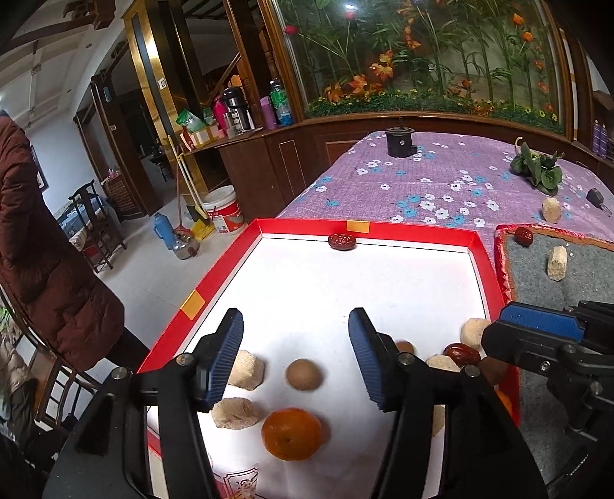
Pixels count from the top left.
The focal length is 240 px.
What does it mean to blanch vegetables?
Boil briefly, then cool in ice water.
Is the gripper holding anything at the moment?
No, its jaws are open and nothing is gripped between them.
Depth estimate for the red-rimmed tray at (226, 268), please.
Roughly 241 mm.
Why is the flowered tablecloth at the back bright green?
The flowered tablecloth is actually purple, with white and blue flowers on it.
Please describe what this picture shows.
A black robot gripper reaches over a white board with a red border holding an orange fruit and some small brown and pale pieces, with a flowered tablecloth, a large planted display and a person in a dark reddish coat around it.
